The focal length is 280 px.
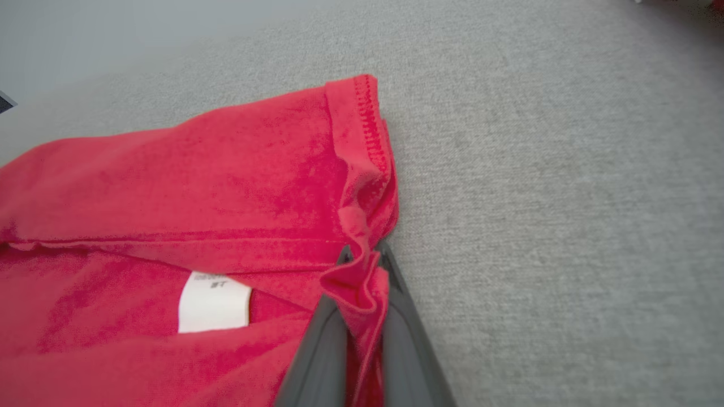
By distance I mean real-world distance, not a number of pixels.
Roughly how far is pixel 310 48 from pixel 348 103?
0.124m

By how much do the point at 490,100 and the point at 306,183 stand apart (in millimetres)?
90

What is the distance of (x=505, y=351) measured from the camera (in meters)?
0.076

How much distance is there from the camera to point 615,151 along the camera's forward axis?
98mm

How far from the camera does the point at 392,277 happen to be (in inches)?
3.23

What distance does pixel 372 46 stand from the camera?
0.581ft

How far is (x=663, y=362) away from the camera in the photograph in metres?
0.066

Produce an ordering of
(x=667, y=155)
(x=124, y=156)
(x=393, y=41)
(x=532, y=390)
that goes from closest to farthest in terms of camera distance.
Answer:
(x=532, y=390), (x=667, y=155), (x=124, y=156), (x=393, y=41)

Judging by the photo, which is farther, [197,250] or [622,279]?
[197,250]

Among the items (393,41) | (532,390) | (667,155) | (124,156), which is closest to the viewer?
(532,390)

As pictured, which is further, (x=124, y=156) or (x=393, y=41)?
(x=393, y=41)

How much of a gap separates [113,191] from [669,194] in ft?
0.688

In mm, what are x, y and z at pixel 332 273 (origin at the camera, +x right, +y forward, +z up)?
(-8, 82, -15)

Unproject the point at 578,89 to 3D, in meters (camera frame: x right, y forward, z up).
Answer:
(0.094, 0.117, 0.058)

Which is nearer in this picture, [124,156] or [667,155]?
[667,155]

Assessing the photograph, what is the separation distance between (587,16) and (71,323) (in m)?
0.289

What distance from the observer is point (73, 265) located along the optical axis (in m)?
0.116

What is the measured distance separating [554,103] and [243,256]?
139 mm

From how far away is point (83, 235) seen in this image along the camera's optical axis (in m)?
0.112

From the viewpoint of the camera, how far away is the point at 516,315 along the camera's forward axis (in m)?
0.079

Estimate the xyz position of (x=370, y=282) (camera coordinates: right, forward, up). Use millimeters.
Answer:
(3, 80, -17)

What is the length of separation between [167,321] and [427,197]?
0.338 feet

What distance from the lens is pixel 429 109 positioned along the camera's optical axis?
0.423ft
